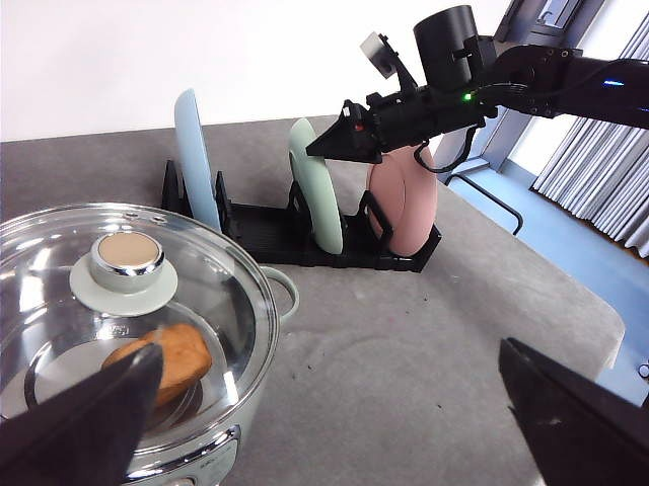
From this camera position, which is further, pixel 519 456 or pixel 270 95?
pixel 270 95

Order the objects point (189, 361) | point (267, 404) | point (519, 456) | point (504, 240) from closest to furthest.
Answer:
point (189, 361), point (267, 404), point (519, 456), point (504, 240)

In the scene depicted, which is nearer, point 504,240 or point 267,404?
point 267,404

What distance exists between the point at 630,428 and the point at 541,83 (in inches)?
16.90

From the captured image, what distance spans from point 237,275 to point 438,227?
56.8 cm

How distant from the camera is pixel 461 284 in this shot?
2.586ft

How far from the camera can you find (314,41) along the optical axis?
3.257 ft

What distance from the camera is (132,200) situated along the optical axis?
2.192ft

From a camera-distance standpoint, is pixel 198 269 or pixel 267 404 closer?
pixel 198 269

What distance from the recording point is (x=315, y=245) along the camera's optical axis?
2.249 feet

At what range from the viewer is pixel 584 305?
0.87m

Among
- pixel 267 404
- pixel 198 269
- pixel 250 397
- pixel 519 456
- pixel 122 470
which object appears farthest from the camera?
pixel 519 456

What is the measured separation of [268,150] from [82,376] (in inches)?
23.77

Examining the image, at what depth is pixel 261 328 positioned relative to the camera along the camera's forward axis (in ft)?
1.30

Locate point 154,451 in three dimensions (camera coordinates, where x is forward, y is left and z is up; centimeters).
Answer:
(28.9, 11.4, -13.1)

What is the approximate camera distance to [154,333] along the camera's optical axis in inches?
15.36

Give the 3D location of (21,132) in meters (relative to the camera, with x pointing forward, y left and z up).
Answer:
(0.684, 0.467, 0.164)

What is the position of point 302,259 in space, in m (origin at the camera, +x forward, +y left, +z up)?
(0.676, 0.051, -0.026)

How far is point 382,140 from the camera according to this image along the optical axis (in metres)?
0.53

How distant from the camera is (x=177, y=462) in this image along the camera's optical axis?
299mm

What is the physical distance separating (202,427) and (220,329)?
0.15m

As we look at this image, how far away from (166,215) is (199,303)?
0.306 ft

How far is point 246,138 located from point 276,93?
0.15 meters
